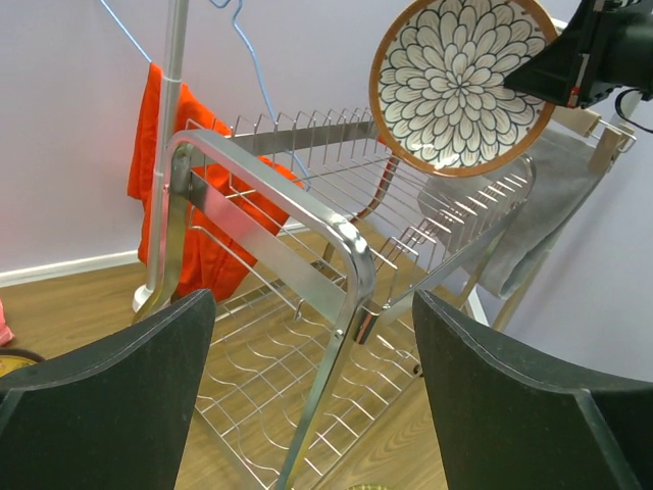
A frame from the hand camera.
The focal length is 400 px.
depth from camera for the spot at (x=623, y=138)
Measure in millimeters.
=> 438 mm
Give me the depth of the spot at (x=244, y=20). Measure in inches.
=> 25.4 in
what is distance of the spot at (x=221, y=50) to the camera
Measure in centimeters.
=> 65.1 cm
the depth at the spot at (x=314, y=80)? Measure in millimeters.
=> 796 mm
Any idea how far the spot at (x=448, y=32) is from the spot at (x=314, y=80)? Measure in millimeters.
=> 401 mm
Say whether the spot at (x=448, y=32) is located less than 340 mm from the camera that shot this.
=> no
